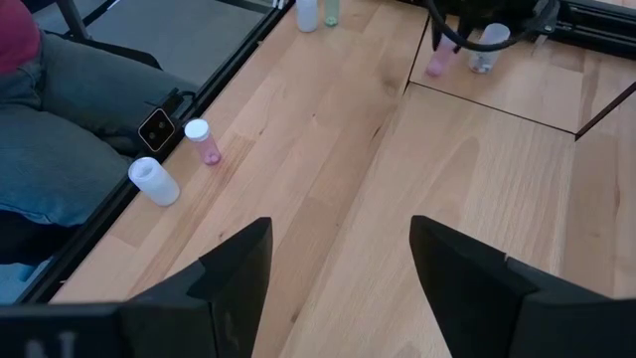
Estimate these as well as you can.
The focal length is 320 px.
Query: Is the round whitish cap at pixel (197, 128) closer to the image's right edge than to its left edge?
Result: No.
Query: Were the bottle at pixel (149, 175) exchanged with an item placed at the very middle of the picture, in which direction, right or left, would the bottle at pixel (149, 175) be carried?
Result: Right.
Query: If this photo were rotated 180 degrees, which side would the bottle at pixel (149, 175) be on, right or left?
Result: Right.
